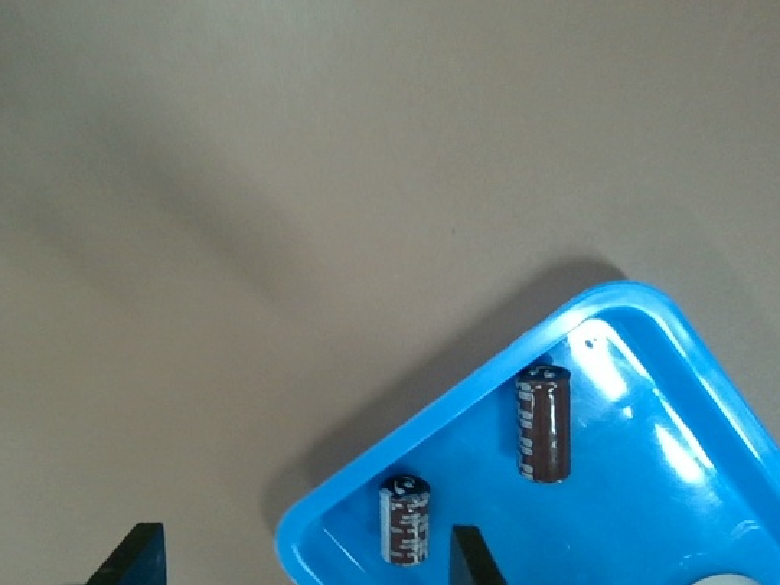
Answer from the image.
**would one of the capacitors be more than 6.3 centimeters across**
Nope.

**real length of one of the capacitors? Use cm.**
I'd say 6.5 centimeters.

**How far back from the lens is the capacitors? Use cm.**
30.4 centimeters or so.

